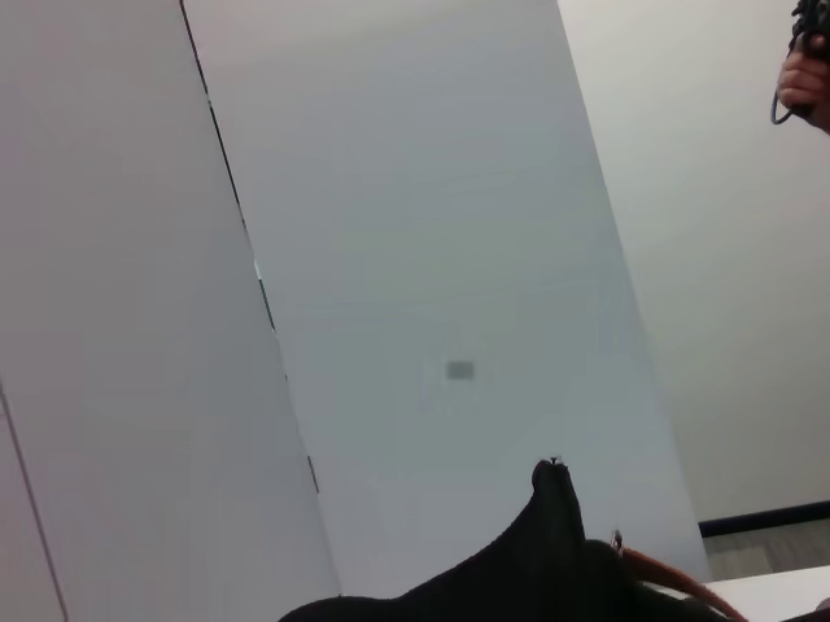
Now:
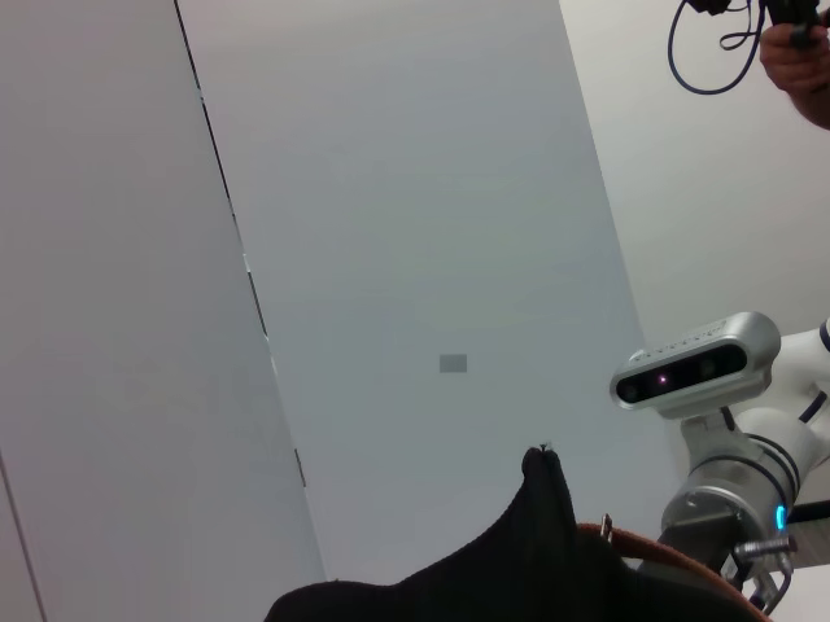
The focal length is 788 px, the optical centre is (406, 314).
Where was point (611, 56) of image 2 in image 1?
[621, 55]
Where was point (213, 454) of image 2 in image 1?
[226, 460]
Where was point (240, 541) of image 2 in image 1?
[253, 544]
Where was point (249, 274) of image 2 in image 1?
[260, 281]
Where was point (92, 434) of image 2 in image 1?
[108, 443]
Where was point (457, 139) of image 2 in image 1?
[463, 147]
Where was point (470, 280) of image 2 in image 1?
[477, 286]
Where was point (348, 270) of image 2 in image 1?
[357, 277]
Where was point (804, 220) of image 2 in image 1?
[817, 218]
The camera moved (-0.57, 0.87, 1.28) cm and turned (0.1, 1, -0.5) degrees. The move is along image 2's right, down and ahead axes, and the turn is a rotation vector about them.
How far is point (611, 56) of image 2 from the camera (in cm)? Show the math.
Same point in image 1: (621, 55)
Lens distortion: small
With the camera's turn undone = (621, 55) rotated by (-0.1, -1, 0.5) degrees = (608, 60)
Parallax in y = 60 - 56 = 4 px, too small to triangulate
Estimated depth ~ 233.3 cm
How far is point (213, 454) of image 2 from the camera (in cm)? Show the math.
Same point in image 1: (226, 460)
Lens distortion: small
With the camera's turn undone = (226, 460) rotated by (-0.1, -1, 0.5) degrees = (210, 460)
Parallax in y = 460 - 454 = 6 px, too small to triangulate
Estimated depth ~ 72.3 cm
